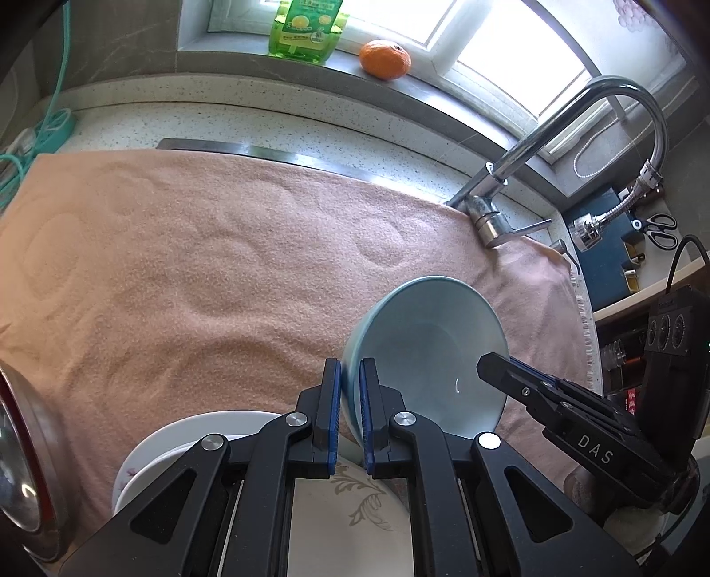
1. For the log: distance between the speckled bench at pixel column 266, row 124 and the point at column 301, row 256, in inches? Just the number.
9.2
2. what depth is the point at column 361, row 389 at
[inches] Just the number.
3.9
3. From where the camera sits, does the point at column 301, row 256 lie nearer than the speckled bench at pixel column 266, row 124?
yes
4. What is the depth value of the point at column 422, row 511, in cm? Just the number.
4.3
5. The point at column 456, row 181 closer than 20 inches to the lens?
yes
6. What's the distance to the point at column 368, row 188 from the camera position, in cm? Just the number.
26.9
